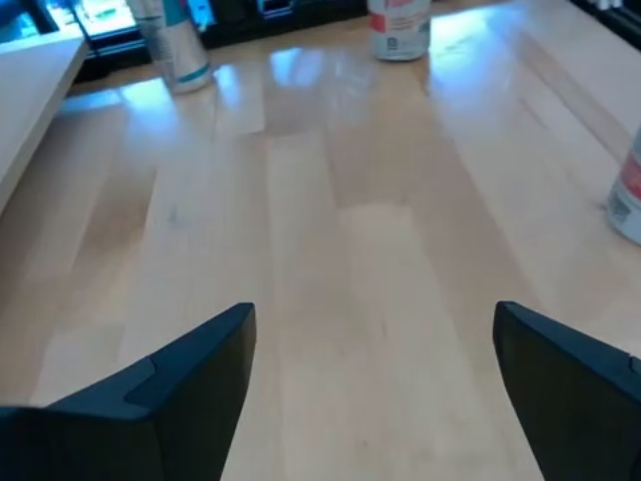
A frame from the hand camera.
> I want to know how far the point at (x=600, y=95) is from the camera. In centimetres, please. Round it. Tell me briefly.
From the lens, the point at (x=600, y=95) is about 33 cm away.
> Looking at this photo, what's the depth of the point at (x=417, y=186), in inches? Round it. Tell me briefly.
The point at (x=417, y=186) is at a depth of 12 in.
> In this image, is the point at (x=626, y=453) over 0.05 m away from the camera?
Yes.
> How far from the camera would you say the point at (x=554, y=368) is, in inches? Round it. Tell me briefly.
From the lens, the point at (x=554, y=368) is about 3 in away.
